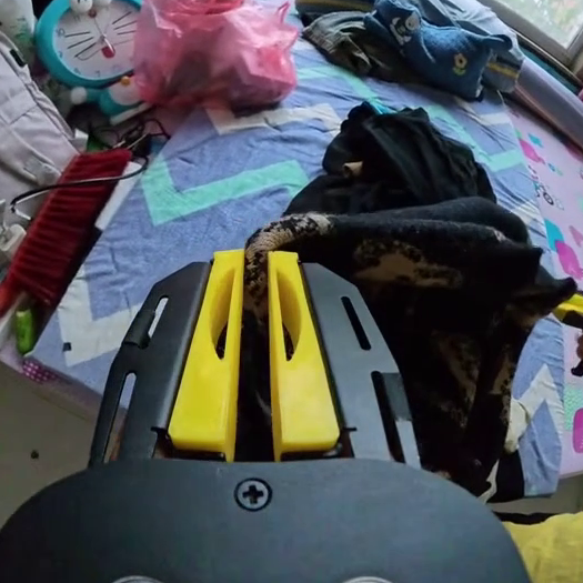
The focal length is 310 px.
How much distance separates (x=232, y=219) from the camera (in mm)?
586

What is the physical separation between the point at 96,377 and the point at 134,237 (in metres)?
0.26

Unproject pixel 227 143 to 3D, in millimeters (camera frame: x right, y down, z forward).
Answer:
(-148, -343, 661)

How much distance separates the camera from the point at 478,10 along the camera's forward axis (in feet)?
3.02

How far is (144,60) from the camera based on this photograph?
58.1cm

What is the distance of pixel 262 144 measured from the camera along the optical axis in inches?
26.83

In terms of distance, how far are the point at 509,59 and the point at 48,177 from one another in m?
1.74

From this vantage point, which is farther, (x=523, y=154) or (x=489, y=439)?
(x=523, y=154)

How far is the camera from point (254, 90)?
67.9 cm

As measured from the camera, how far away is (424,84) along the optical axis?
0.96 m

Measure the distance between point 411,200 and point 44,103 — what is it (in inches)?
31.07

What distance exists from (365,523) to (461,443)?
1.569 feet

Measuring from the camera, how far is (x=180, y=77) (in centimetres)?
62.8

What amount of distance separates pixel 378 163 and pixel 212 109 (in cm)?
46.9

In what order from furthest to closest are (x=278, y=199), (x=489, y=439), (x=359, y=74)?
1. (x=359, y=74)
2. (x=278, y=199)
3. (x=489, y=439)

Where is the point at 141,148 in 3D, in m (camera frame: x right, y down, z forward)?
(-0.360, -0.340, 0.640)

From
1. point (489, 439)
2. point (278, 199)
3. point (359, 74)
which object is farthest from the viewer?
point (359, 74)

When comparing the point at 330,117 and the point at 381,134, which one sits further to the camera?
the point at 330,117

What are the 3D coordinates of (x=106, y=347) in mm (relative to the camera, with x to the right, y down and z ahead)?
(-300, 97, 451)

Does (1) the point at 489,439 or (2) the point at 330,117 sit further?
(2) the point at 330,117

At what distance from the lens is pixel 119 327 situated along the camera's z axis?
46.7 centimetres

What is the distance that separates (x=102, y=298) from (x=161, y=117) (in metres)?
0.52

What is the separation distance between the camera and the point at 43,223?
46.4cm
